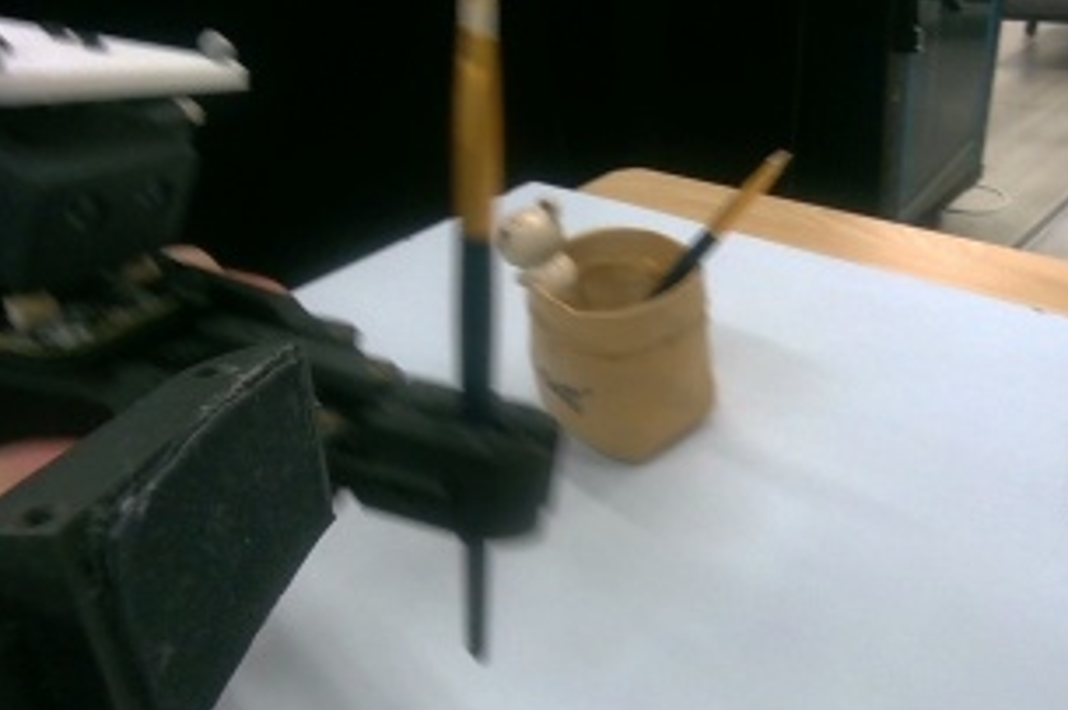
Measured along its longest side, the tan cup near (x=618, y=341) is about 4 in.
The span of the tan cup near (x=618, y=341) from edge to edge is 3 in.
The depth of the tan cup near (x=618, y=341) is 11 in.
